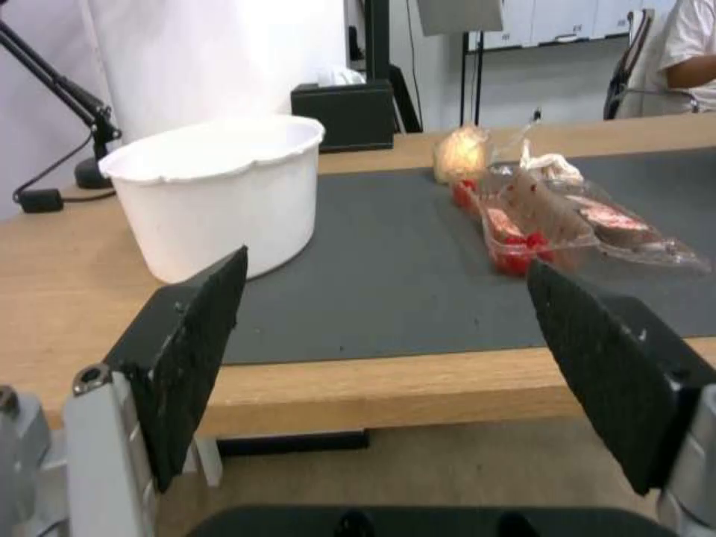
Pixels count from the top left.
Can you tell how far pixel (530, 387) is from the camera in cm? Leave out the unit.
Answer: 24.4
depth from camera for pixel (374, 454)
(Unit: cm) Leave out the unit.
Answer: 118.1
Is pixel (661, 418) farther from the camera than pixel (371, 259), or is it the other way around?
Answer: pixel (371, 259)
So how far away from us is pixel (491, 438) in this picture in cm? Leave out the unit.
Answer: 119.6
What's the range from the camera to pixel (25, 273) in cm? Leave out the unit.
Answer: 41.4
